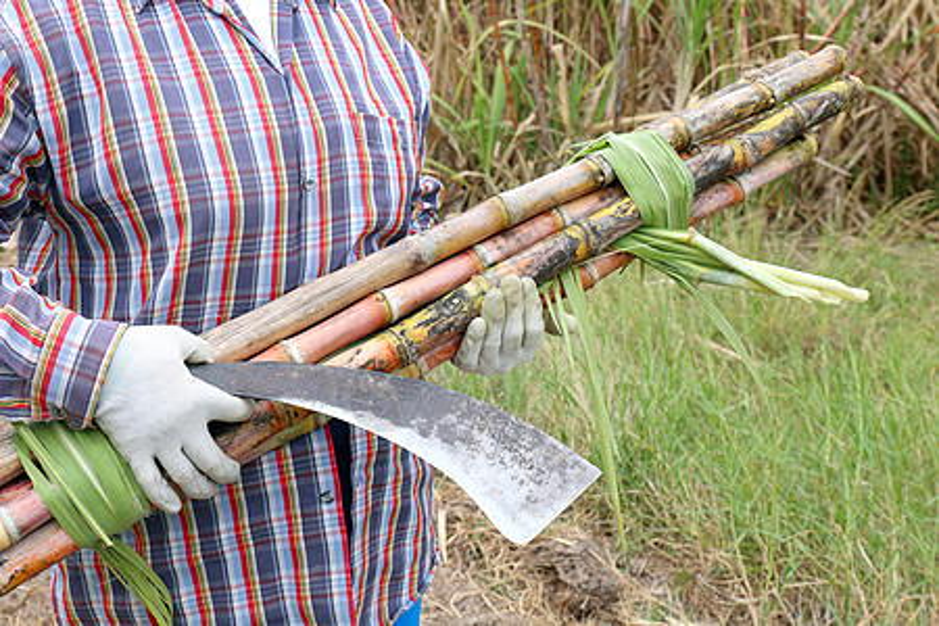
the machete located at (432, 432) / the sugarcane stalk located at (493, 215) distance: 1ft
